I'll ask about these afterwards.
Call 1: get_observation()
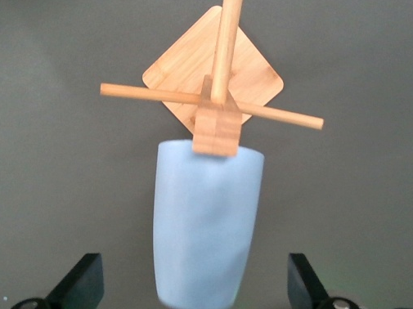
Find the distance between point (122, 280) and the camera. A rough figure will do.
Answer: The scene depth at point (122, 280) is 599 mm.
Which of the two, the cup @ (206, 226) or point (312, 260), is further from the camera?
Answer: Checking the cup @ (206, 226) against point (312, 260), the farther from the camera turns out to be point (312, 260).
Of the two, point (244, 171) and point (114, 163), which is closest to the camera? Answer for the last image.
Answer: Between point (244, 171) and point (114, 163), the one closer to the camera is point (244, 171).
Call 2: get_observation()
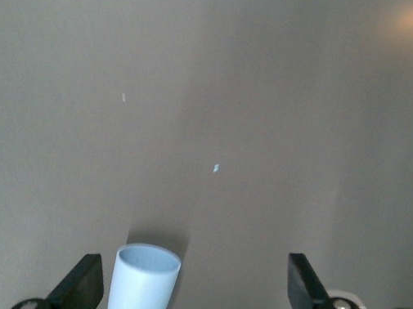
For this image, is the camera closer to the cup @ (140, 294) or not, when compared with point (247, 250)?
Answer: Yes.
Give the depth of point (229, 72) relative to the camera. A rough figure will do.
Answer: From the viewpoint of this photo, point (229, 72) is 451 mm away.
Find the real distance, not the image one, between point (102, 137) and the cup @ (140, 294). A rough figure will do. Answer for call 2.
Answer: The 3D distance between point (102, 137) and the cup @ (140, 294) comes to 196 mm.
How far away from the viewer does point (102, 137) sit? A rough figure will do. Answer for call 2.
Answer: In camera coordinates, point (102, 137) has a depth of 409 mm.
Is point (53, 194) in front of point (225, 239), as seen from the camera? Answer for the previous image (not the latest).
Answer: No.
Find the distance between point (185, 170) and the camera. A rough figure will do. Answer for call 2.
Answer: Relative to the camera, point (185, 170) sits at a depth of 437 mm.
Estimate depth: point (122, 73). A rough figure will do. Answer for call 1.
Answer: From where the picture was taken, point (122, 73) is about 492 mm away.
